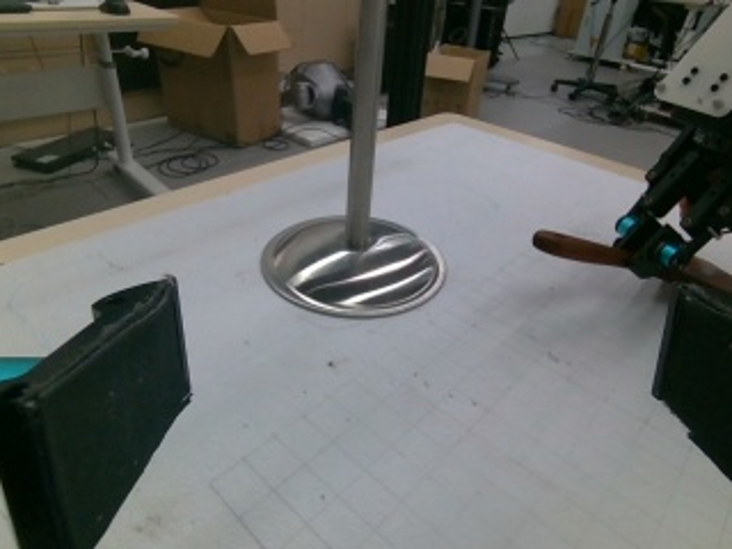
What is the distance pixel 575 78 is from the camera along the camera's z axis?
3.847 meters

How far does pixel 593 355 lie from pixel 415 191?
0.275 m

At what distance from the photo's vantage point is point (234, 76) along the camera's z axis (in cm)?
206.1

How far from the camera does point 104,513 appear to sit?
0.065 metres

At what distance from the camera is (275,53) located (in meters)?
2.165

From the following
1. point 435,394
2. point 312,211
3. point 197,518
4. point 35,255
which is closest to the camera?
point 197,518

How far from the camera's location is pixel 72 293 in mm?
353

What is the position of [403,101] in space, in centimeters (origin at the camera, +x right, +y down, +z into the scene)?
(12.5, -57.1, 163.9)

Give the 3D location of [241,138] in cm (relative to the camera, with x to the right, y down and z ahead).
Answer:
(-55.8, -61.0, 222.7)

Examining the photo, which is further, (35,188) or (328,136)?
(328,136)

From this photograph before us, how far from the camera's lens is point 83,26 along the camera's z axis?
1290 millimetres

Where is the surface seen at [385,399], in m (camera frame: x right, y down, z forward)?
(0.011, 0.073, 0.291)

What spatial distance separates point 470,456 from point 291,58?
9.212ft

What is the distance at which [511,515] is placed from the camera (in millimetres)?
235

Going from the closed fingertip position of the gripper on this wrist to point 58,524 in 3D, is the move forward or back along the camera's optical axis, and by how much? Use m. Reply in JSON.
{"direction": "back", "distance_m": 0.057}

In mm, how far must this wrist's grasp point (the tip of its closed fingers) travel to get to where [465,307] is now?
266

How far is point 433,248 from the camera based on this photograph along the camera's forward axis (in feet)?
1.423

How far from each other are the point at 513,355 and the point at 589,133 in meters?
2.965

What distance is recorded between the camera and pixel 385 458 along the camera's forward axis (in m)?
0.258

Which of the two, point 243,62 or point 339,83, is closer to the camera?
point 243,62

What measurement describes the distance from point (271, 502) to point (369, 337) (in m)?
0.131

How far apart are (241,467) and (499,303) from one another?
22.3 cm

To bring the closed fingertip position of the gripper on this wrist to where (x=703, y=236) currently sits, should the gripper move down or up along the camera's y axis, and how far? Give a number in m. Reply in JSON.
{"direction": "up", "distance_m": 0.033}

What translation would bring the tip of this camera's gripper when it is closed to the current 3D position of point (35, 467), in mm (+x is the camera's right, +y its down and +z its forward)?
(-47, 14, -59)

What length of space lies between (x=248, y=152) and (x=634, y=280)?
2.038 meters

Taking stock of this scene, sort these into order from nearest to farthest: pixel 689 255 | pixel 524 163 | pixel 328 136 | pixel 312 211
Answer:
pixel 689 255
pixel 312 211
pixel 524 163
pixel 328 136

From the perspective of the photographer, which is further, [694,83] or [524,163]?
[524,163]
